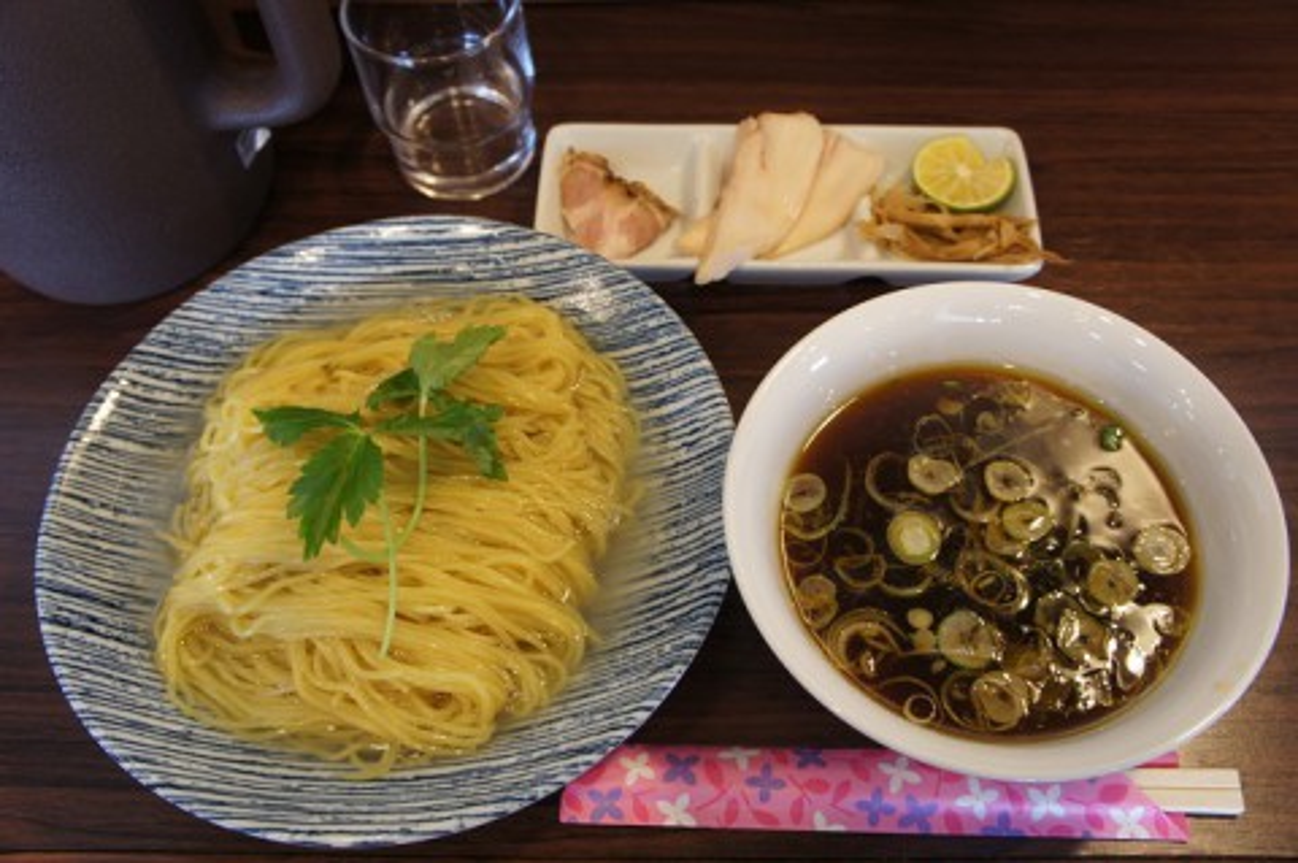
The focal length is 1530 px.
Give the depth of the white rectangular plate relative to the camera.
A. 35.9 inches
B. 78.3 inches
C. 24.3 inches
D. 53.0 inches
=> C.
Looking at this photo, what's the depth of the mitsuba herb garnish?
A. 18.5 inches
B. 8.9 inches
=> A.
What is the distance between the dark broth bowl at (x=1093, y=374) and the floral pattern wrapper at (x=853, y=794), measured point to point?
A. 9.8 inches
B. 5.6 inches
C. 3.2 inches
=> B.
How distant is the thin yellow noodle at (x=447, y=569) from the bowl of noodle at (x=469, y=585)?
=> 0.3 inches
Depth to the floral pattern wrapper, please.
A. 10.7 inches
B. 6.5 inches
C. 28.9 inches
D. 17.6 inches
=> D.
